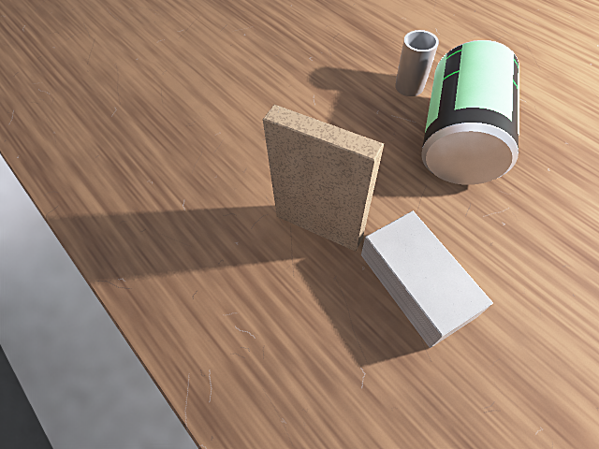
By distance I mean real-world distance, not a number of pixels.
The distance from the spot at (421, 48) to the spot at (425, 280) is 25.0cm.
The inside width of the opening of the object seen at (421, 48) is 2.8cm.
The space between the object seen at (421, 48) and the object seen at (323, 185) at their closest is 17.5cm.
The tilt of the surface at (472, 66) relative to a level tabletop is 19 deg.
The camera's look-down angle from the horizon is 60 deg.
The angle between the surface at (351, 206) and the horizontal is 90 deg.
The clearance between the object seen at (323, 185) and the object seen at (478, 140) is 8.1cm.
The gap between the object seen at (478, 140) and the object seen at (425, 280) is 5.7cm.
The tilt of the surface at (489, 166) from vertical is 0 deg.
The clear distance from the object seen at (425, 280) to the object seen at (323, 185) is 0.5cm.
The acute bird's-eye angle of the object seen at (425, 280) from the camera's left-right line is 60 deg.
